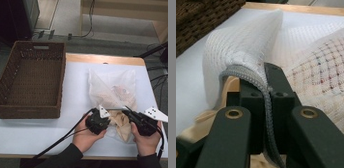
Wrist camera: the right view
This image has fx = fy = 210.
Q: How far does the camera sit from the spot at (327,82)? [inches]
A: approximately 7.7 inches
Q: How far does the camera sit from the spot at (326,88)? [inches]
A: approximately 7.6 inches
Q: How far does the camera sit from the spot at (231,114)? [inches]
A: approximately 2.9 inches
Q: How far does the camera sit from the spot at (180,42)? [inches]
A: approximately 14.6 inches
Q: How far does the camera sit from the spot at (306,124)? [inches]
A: approximately 2.7 inches
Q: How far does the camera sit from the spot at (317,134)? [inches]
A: approximately 2.5 inches
